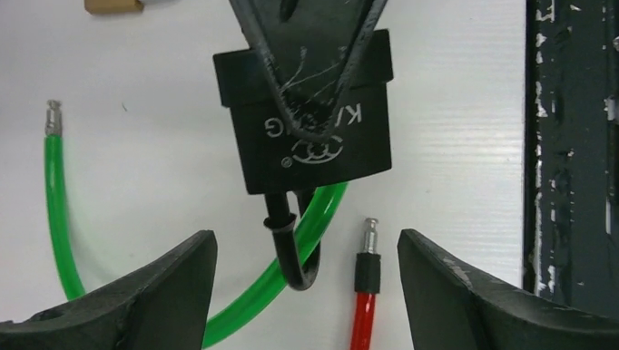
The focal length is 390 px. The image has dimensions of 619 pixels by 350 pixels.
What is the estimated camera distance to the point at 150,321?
8.7cm

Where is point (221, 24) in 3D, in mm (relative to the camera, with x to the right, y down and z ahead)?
(-71, -121, 320)

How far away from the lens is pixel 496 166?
25.2 centimetres

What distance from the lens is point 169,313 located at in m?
0.098

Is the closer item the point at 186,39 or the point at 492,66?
the point at 492,66

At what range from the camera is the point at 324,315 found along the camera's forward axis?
26.3cm

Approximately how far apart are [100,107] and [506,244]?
33.3 centimetres

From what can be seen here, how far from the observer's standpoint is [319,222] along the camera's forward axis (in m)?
0.163

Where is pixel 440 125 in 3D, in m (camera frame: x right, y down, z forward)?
(0.089, -0.033, 0.265)

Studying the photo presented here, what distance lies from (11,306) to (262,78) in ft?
1.140

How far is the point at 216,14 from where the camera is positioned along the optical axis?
0.323 metres

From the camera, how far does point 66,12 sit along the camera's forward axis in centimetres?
36.4

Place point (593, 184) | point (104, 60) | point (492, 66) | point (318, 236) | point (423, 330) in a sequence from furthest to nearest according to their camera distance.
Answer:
point (104, 60), point (492, 66), point (593, 184), point (318, 236), point (423, 330)

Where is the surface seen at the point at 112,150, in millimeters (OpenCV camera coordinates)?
(-164, -20, 327)

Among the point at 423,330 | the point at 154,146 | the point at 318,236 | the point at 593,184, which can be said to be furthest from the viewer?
the point at 154,146

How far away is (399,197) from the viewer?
10.39 inches

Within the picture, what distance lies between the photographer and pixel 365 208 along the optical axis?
26.8 cm

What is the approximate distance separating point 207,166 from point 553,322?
268 millimetres

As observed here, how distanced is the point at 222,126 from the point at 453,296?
24.6 centimetres

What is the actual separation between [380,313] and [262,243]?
9.5 cm

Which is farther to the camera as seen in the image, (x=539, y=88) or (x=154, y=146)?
(x=154, y=146)

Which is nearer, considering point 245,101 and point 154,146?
point 245,101

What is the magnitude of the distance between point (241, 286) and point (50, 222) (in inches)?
6.96
